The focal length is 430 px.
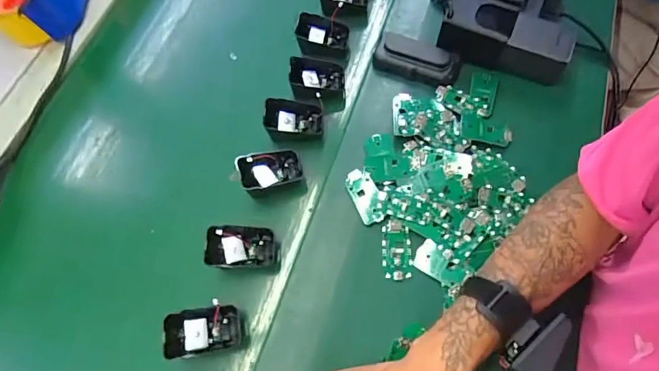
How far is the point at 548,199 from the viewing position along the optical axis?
36.5cm

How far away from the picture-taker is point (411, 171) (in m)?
0.471

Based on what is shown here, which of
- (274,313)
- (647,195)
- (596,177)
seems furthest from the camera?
(274,313)

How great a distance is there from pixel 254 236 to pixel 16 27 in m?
0.453

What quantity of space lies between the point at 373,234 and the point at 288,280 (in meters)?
0.101

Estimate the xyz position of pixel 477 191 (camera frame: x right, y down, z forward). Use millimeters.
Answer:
(165, 7, 461)

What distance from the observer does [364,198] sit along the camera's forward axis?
47.3 cm

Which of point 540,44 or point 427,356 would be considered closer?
point 427,356

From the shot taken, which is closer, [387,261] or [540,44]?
[387,261]

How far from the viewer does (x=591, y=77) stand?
0.531m

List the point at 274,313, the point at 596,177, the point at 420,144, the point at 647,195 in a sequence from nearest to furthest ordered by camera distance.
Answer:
the point at 647,195 → the point at 596,177 → the point at 274,313 → the point at 420,144

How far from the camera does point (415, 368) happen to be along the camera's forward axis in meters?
0.332

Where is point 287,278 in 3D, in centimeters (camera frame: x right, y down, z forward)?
(-4.2, 9.7, 45.0)

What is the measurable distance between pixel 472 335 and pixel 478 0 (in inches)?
15.87

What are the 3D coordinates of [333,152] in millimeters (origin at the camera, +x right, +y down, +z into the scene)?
(7, -41, 539)

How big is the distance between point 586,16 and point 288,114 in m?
0.424

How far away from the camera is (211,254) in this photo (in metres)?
0.438

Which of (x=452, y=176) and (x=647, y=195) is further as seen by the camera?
(x=452, y=176)

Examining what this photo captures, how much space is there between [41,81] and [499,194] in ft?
1.993

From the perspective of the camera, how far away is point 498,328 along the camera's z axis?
0.331 meters

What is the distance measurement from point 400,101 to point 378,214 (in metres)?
0.148

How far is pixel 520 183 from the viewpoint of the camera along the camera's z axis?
1.539ft

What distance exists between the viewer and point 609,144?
0.333 metres
